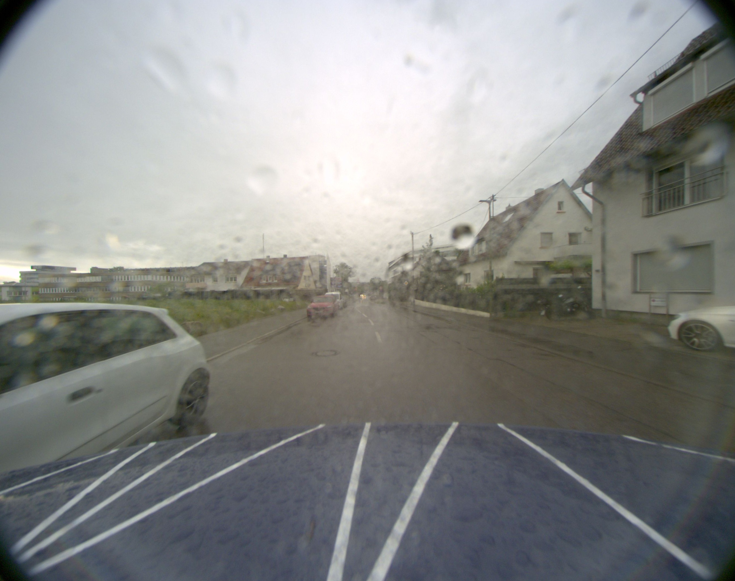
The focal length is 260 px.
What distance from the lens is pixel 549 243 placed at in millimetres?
19755

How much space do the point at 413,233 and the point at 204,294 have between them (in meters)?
39.4

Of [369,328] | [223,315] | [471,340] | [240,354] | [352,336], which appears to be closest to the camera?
[240,354]

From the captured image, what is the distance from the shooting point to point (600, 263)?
37.3ft

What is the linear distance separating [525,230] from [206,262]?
58954 mm

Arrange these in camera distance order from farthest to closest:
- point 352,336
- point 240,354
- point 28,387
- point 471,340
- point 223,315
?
1. point 223,315
2. point 352,336
3. point 471,340
4. point 240,354
5. point 28,387

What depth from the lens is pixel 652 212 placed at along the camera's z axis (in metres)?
9.38

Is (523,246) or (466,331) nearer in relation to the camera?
(466,331)

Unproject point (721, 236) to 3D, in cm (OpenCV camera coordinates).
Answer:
(1021, -164, 747)

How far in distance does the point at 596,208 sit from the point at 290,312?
806 inches

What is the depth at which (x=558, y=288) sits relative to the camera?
13431 millimetres

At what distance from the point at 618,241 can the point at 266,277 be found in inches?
1919

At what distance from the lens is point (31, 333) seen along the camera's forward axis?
1.87 m

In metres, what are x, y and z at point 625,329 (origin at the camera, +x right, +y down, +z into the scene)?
(8.62, 1.20, 8.68)

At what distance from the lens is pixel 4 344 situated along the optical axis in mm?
1688

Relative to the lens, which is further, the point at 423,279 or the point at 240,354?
the point at 423,279

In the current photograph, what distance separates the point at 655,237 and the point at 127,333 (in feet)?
47.2

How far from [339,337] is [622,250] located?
11.8 meters

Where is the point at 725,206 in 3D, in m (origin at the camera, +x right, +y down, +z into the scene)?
(10.22, -2.48, 7.40)

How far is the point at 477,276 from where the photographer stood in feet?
80.5

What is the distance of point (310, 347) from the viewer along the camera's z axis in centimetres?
817

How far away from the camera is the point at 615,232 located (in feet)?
34.9

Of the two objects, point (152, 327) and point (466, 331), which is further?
point (466, 331)
